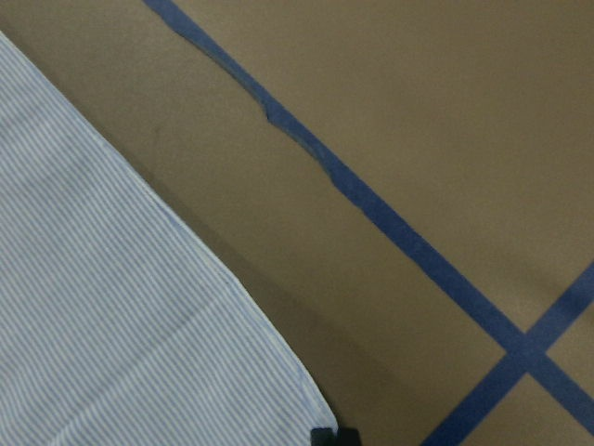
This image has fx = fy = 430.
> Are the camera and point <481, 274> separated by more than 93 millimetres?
Yep.
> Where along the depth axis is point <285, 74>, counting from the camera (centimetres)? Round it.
20 centimetres.
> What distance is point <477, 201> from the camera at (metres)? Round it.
0.18 metres.
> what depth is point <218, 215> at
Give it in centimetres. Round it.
19 centimetres.
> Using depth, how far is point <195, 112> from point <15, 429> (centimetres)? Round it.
15 centimetres.
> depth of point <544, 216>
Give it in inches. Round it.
7 inches.
